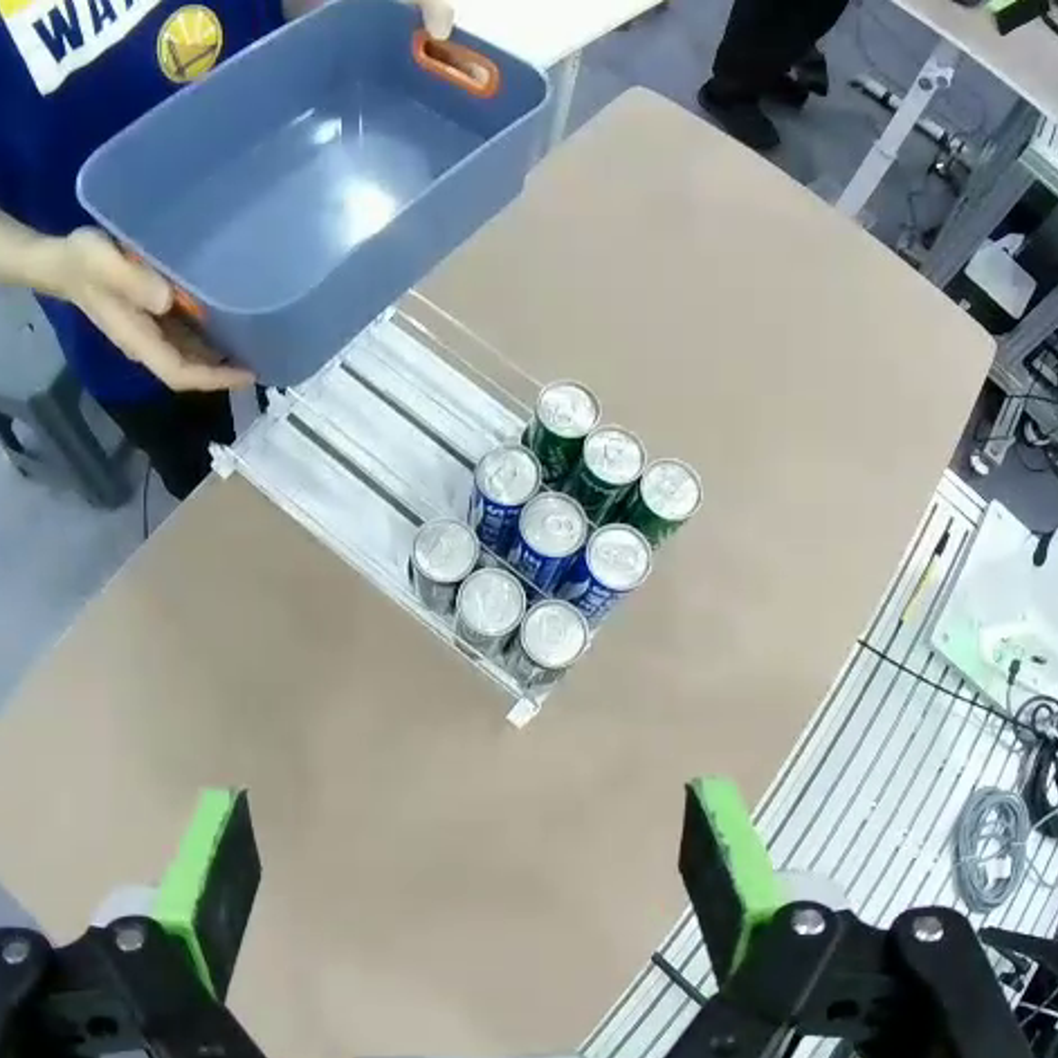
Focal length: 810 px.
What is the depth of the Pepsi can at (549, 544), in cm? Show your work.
Actual span ≈ 4.7 cm
Edges: (519, 524), (572, 559)
Span in pixels = √((572 - 519)² + (559 - 524)²) = 64 px
Depth = focal length × actual span / span in pixels = 810 × 4.7 / 64 = 59.5 cm
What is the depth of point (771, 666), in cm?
72.9
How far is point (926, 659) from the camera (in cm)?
88.3
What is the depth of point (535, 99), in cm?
49.7
